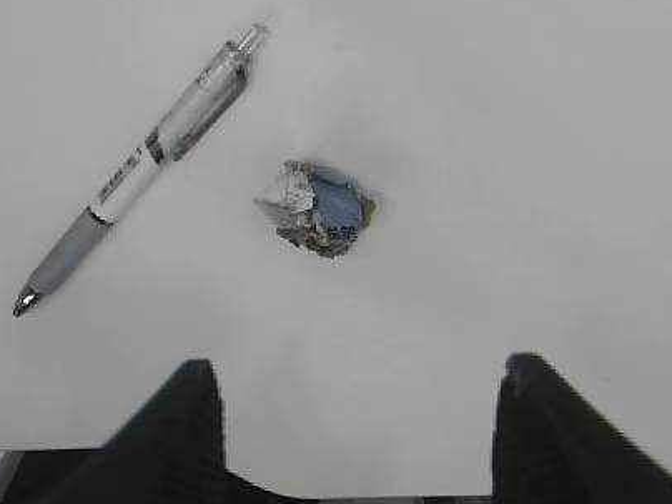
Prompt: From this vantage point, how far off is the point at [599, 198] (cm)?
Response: I'd say 29.8cm.

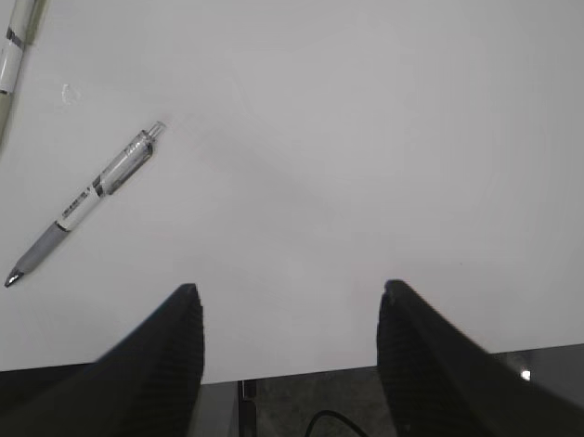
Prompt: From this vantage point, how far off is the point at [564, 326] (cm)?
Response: I'd say 36.5cm.

